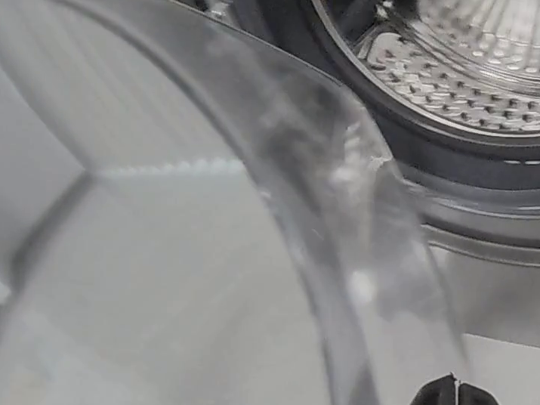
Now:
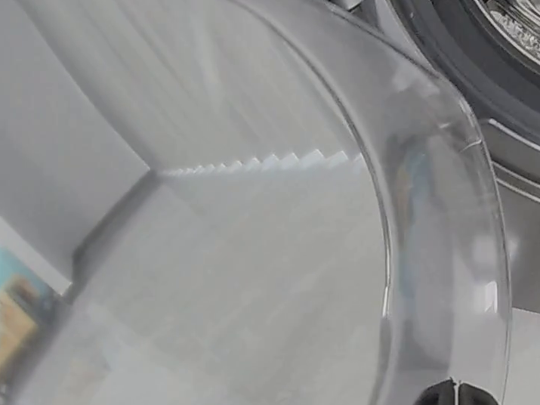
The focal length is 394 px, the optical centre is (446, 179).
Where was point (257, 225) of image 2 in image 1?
[187, 231]
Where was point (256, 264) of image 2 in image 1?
[185, 271]
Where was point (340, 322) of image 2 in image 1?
[261, 330]
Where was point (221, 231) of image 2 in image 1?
[153, 237]
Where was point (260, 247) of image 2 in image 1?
[188, 254]
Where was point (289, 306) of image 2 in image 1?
[214, 314]
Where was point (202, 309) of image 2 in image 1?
[135, 317]
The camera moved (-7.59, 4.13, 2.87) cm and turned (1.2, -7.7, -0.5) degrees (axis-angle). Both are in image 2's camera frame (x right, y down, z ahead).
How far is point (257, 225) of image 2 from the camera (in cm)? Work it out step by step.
Same point in image 1: (187, 231)
Lens distortion: too large to triangulate
Depth ~ 131.9 cm
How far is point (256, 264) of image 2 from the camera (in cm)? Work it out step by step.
Same point in image 1: (185, 271)
Lens distortion: too large to triangulate
Depth ~ 112.5 cm
